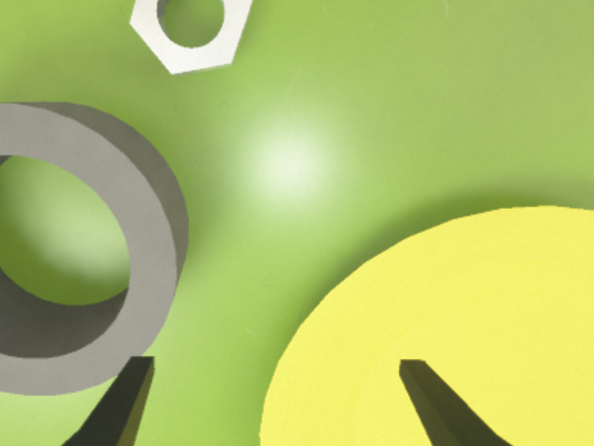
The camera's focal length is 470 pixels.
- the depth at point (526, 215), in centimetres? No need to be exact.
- 21 centimetres.
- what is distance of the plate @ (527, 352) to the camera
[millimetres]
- 242 millimetres.
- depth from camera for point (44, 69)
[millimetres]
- 184 millimetres.
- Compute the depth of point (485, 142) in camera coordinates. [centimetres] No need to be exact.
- 22 centimetres.
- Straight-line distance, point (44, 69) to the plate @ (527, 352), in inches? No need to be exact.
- 10 inches.
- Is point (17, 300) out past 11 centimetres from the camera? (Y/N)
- Y.
